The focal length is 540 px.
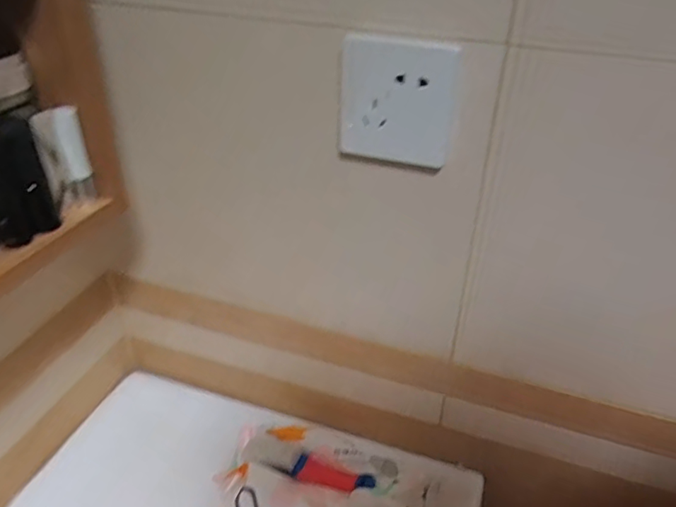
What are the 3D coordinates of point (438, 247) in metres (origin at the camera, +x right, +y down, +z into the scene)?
(0.088, -0.005, 0.469)

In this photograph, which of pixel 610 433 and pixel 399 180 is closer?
pixel 399 180

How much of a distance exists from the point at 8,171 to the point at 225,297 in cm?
25.6

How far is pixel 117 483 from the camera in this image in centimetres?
64.2

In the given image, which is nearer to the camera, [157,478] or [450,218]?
[450,218]

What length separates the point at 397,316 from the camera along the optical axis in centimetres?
52.1

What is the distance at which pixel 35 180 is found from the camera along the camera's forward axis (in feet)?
1.305

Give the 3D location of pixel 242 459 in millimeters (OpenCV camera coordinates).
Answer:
(-107, 231, 612)

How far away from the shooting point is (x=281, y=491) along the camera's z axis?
0.552 meters

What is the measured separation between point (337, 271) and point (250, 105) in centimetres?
17.1

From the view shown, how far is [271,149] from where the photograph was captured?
1.491 ft

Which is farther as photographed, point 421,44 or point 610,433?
point 610,433

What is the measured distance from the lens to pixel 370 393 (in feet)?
1.946

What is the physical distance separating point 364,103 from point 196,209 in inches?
7.67

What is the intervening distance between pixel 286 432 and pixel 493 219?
0.337 m

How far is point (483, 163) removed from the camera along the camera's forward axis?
0.412 metres

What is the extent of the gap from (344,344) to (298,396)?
0.116 m

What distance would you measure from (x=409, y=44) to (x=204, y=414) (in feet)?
1.790

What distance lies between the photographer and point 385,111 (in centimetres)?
40.7

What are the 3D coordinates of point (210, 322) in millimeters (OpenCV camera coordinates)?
(-146, 79, 626)

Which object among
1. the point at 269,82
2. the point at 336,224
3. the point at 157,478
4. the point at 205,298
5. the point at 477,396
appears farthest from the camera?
the point at 157,478

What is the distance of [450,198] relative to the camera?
436 millimetres

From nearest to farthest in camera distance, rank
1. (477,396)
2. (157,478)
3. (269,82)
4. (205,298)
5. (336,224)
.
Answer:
(269,82) → (336,224) → (477,396) → (205,298) → (157,478)
